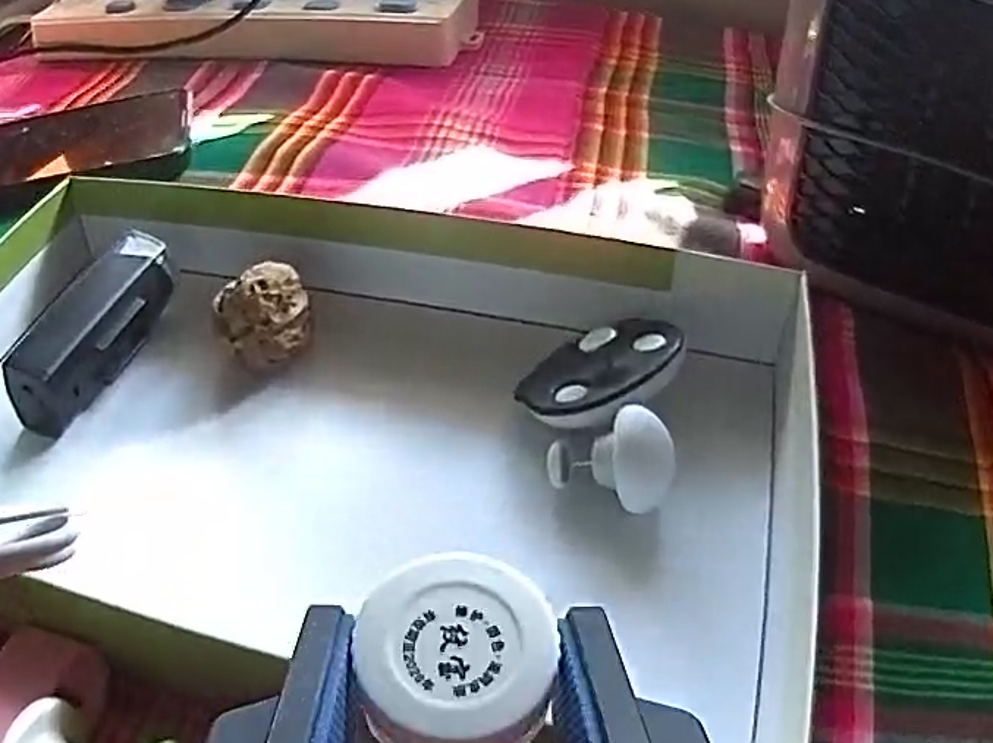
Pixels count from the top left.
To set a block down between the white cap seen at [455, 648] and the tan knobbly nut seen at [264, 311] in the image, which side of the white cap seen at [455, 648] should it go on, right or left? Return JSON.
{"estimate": "left"}
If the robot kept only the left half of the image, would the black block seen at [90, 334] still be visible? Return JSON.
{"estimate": "yes"}
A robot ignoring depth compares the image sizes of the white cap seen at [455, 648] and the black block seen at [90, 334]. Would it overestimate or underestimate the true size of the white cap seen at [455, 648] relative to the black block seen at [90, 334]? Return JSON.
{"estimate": "overestimate"}
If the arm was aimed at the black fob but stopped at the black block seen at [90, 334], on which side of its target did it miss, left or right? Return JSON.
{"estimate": "left"}
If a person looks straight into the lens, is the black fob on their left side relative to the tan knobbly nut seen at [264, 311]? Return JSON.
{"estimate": "yes"}
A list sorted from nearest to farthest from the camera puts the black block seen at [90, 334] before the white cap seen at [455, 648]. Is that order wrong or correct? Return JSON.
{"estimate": "wrong"}
